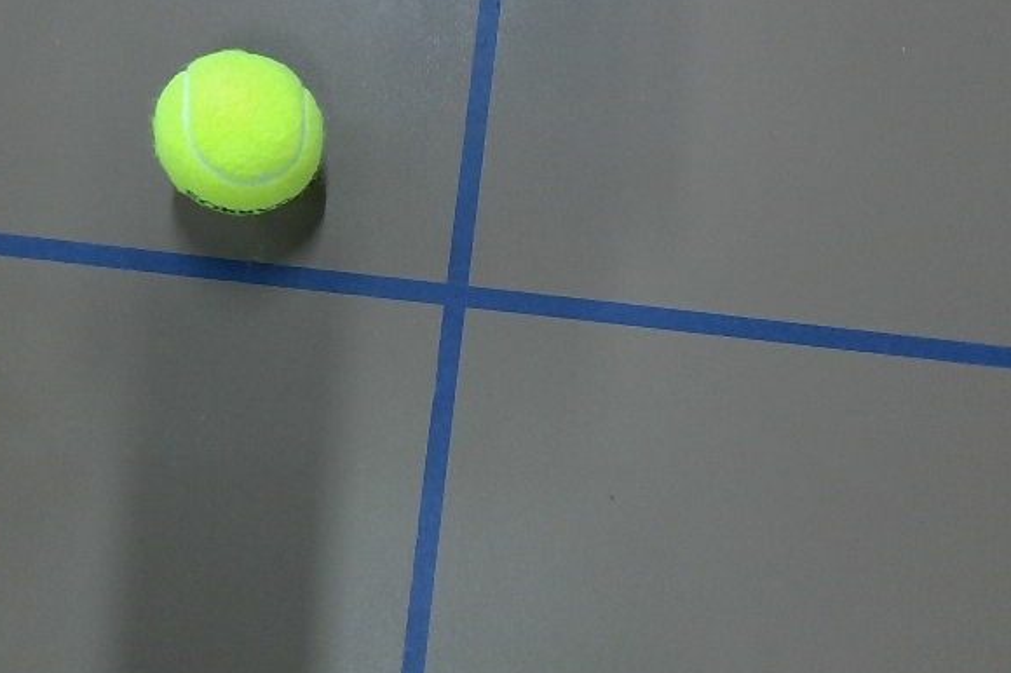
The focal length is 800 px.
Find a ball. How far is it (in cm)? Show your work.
Location: (236, 117)
Edge pixels: (154, 131), (321, 131)
Apparent span = 321 - 154 = 167 px
Real span: about 6.6 cm
Depth = focal length * real span / apparent span = 800 * 6.6 / 167 = 31.6 cm
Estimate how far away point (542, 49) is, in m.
0.38
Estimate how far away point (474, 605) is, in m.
0.36
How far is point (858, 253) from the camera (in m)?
0.38
